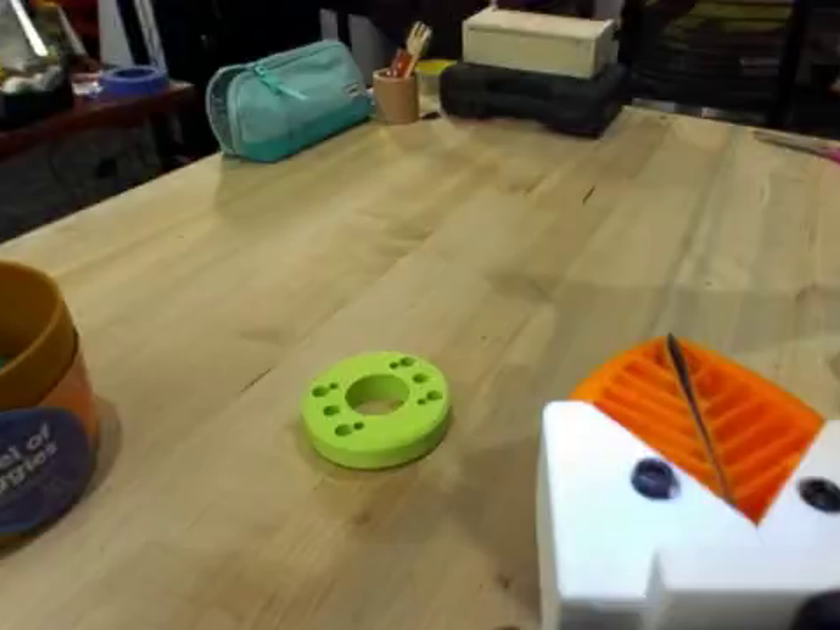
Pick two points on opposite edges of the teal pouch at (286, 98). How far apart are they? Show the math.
Actual span ≈ 11.4 cm
Opposite edges: (275, 55), (300, 150)
Span in the image = √((300 - 275)² + (150 - 55)²) = 98 px
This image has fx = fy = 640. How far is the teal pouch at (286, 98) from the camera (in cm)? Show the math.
Depth = focal length · actual span / span in the image = 640 · 11.4 / 98 = 74.4 cm
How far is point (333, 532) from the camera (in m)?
0.334
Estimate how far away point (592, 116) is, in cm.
83.1
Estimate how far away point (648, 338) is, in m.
0.486
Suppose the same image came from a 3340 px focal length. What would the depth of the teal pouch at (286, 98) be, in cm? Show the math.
Depth = focal length · actual span / span in the image = 3340 · 11.4 / 98 = 388.5 cm
